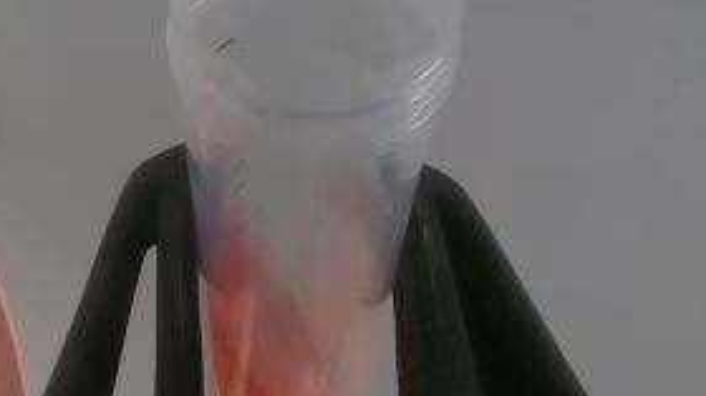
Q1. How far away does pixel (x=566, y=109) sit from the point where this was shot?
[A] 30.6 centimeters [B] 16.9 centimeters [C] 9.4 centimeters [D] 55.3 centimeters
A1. A

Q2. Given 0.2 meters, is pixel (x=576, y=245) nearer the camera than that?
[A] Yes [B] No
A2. B

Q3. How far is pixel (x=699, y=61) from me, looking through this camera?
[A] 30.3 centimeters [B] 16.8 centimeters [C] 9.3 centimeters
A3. A

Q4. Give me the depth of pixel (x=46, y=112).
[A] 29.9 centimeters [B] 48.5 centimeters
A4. A

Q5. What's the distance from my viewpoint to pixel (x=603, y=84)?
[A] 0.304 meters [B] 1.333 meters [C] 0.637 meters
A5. A

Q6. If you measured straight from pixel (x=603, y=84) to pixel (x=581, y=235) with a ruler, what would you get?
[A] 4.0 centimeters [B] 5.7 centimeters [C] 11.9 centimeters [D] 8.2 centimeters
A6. B

